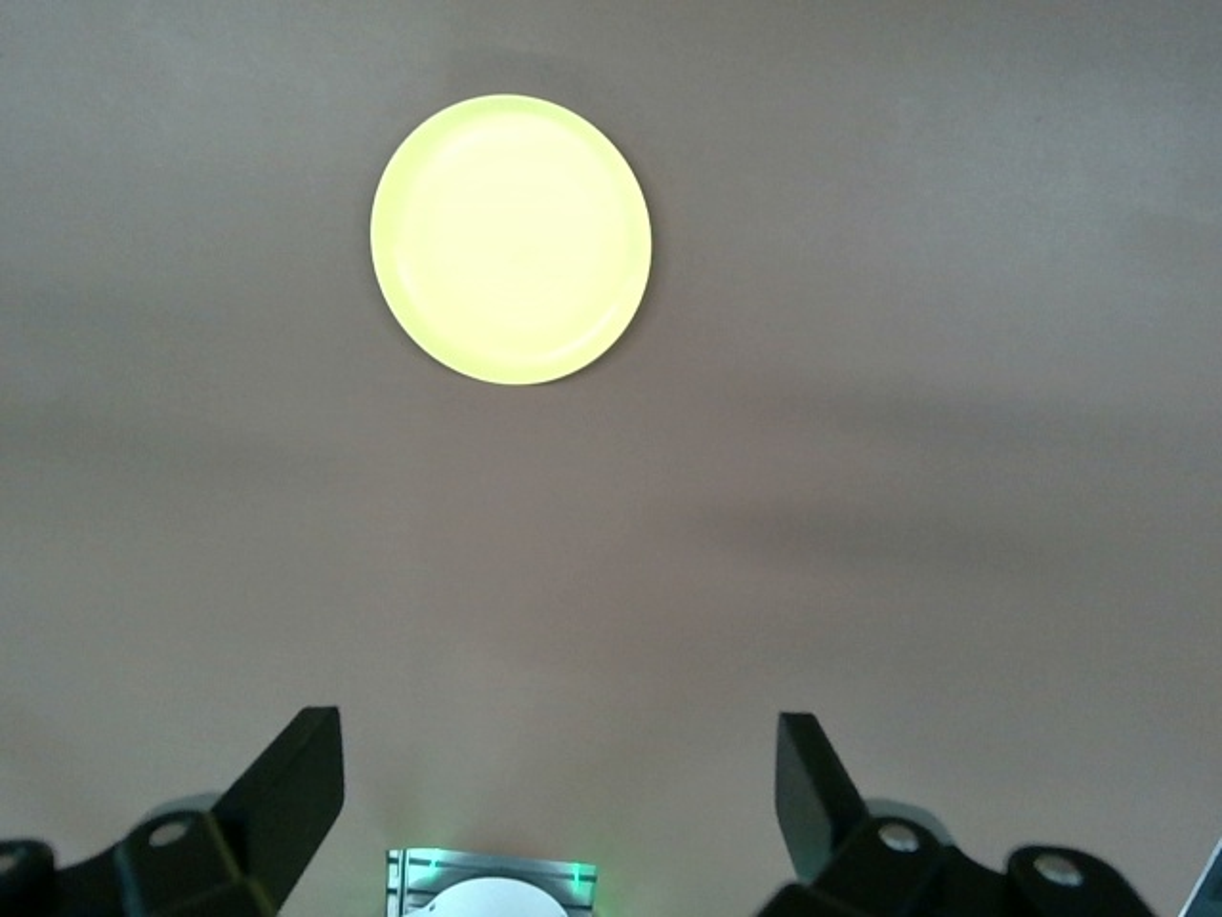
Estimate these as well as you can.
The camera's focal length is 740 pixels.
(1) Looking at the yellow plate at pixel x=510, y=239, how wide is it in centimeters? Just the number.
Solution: 18.5
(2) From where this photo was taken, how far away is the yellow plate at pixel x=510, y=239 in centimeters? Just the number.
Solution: 49.9
